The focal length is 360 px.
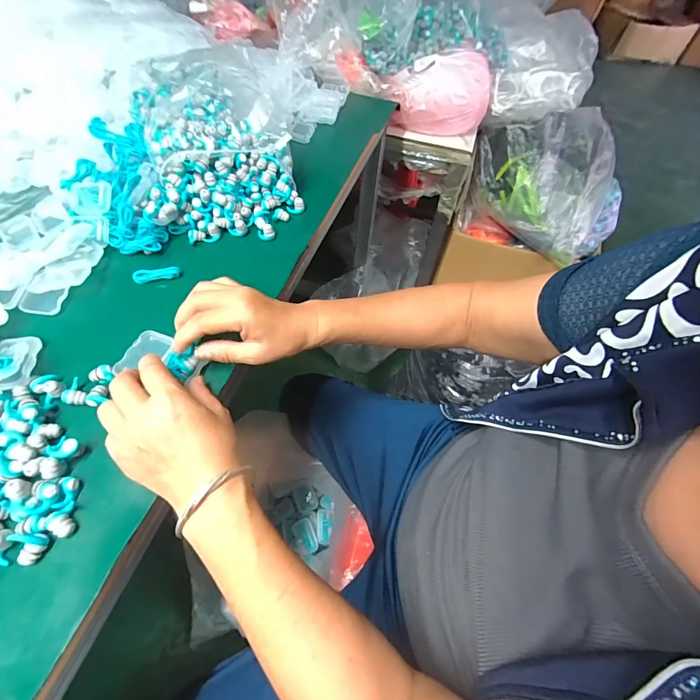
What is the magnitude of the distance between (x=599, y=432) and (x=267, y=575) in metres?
0.230

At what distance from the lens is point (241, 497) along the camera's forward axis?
0.833 ft

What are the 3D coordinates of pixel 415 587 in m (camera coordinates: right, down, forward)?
(0.058, 0.211, 0.321)

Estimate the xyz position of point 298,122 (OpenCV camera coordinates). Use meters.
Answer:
(-0.092, -0.402, 0.640)

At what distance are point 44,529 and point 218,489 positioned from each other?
13.5cm

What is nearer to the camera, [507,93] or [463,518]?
[463,518]

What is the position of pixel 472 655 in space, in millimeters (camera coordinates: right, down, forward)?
(84, 208, 246)

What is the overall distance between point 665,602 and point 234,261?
504 millimetres

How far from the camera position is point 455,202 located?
88.5 centimetres

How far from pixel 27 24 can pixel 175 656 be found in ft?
3.940

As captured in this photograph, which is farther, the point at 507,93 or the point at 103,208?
the point at 507,93

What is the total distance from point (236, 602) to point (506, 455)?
0.225 metres

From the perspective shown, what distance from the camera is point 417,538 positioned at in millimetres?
349

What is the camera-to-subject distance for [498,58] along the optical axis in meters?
0.792

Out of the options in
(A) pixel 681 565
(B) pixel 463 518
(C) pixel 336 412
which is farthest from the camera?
(C) pixel 336 412

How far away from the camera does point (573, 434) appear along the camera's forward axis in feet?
0.804

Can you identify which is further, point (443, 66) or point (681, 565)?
point (443, 66)

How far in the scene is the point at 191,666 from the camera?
2.632 ft

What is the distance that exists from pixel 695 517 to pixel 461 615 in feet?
0.598

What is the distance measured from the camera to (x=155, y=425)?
0.850 ft

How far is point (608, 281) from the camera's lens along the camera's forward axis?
25.6 cm

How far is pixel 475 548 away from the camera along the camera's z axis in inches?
11.42

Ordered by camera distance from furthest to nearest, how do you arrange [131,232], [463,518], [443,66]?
[443,66]
[131,232]
[463,518]
